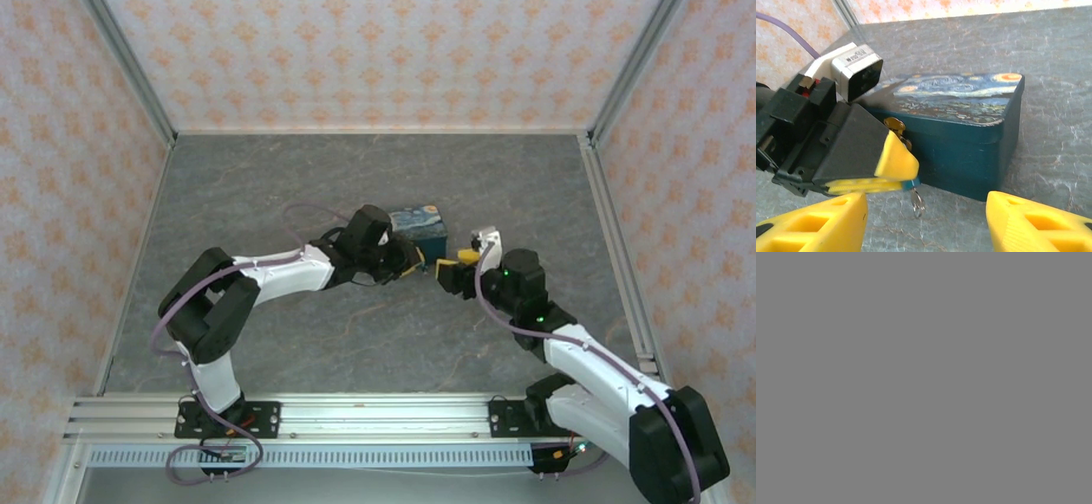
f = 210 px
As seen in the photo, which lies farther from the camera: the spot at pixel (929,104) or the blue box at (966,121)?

spot at pixel (929,104)

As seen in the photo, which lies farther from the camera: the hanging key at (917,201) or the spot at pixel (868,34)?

spot at pixel (868,34)

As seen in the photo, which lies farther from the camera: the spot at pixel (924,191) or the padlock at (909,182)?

spot at pixel (924,191)

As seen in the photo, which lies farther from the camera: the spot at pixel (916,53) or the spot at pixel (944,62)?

spot at pixel (916,53)

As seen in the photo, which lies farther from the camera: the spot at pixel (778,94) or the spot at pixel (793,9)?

spot at pixel (793,9)

